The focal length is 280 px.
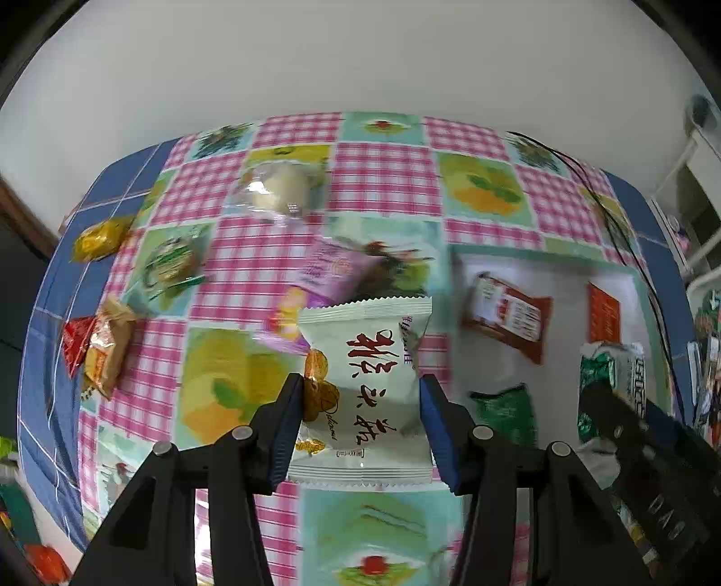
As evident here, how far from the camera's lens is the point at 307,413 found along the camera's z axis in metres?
0.111

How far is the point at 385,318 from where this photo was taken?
0.123m

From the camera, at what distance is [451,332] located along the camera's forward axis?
8.62 inches

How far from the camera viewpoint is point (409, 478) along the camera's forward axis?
10.5 cm

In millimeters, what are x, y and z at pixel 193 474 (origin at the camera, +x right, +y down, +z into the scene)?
(-50, 50, 61)

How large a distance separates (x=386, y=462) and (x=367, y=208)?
241 mm

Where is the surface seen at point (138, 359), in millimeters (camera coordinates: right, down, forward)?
(-228, 51, 215)

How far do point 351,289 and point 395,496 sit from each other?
0.165m

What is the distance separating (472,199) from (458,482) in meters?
0.297

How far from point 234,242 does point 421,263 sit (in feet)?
0.631

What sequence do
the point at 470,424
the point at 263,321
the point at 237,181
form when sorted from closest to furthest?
the point at 470,424 → the point at 263,321 → the point at 237,181

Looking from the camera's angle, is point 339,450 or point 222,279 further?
point 222,279

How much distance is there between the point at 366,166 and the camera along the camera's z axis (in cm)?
29.9

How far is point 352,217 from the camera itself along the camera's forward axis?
273mm

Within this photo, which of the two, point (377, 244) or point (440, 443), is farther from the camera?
point (377, 244)

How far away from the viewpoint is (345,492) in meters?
0.177

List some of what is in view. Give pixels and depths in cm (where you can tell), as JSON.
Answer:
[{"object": "tan bag", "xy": [106, 356]}, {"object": "yellow sweet", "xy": [97, 236]}, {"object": "red bag", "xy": [74, 338]}, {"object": "clear-wrapped bun", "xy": [279, 189]}, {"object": "purple packet", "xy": [324, 288], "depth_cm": 20.2}, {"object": "white snack packet", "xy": [367, 387], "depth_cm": 11.3}]

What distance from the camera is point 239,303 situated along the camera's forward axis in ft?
0.783
